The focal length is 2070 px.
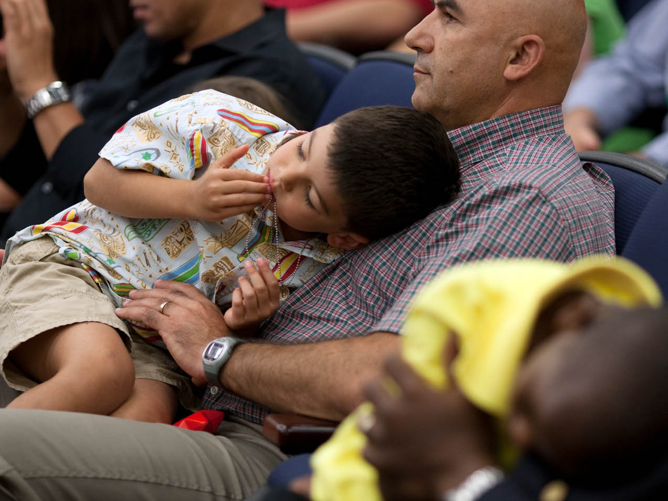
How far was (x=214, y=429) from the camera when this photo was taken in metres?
3.57

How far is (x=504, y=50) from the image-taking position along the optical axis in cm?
373

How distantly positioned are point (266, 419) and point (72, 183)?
5.57 feet

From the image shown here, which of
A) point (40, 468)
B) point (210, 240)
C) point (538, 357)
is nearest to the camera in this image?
point (538, 357)

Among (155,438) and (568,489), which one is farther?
(155,438)

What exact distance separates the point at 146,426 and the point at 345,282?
1.77ft

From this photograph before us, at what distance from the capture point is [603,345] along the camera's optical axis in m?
1.99

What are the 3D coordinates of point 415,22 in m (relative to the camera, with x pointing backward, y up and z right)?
(-7.18, 0.79, 0.28)

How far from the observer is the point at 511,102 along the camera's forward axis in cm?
377

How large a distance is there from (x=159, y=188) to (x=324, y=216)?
0.31 m

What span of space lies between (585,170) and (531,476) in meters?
1.68

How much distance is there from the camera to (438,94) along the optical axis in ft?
12.4

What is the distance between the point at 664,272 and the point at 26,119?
2745mm

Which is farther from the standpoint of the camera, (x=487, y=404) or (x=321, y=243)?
(x=321, y=243)

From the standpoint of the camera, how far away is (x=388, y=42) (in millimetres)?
7164

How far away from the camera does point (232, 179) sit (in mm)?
3422

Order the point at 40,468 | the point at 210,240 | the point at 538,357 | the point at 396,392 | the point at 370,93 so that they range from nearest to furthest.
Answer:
1. the point at 538,357
2. the point at 396,392
3. the point at 40,468
4. the point at 210,240
5. the point at 370,93

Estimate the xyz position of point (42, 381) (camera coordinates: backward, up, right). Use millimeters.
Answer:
(-3698, -232, -518)

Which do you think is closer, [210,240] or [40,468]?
[40,468]

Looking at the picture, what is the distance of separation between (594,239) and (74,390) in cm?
87

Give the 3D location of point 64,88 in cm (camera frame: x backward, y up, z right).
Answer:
(-495, 39, -64)

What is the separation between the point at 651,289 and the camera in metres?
2.32

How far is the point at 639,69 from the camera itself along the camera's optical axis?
612cm
